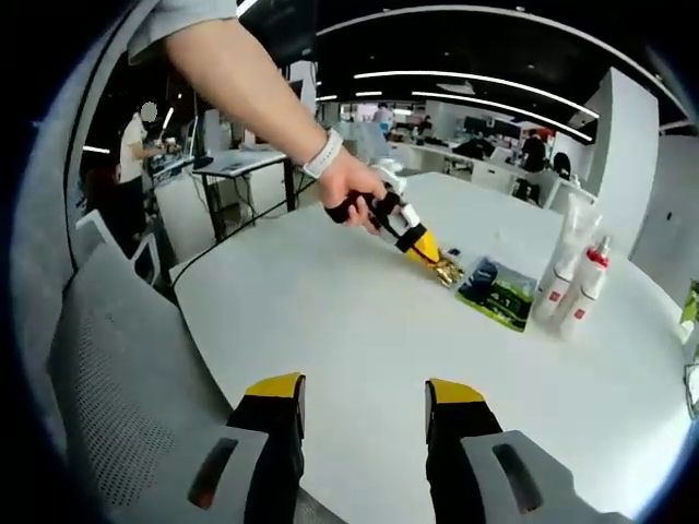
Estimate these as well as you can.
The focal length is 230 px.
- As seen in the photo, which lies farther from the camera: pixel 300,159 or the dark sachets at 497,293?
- The dark sachets at 497,293, by depth.
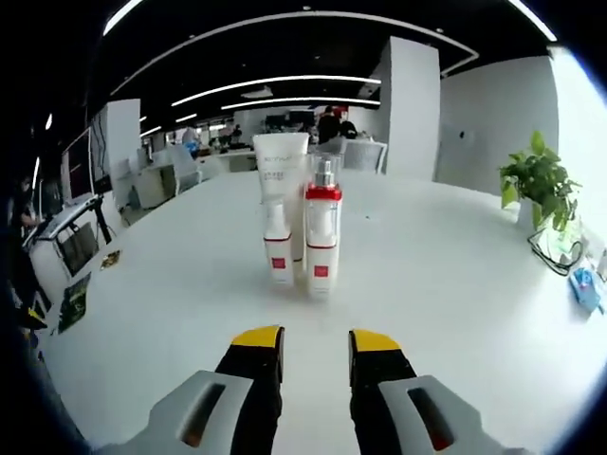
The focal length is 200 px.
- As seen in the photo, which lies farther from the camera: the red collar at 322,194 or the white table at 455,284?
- The white table, by depth.
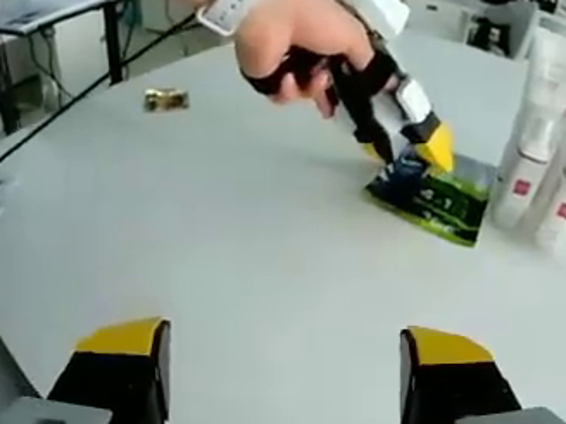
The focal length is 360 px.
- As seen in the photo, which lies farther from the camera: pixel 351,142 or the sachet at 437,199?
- Pixel 351,142, by depth.
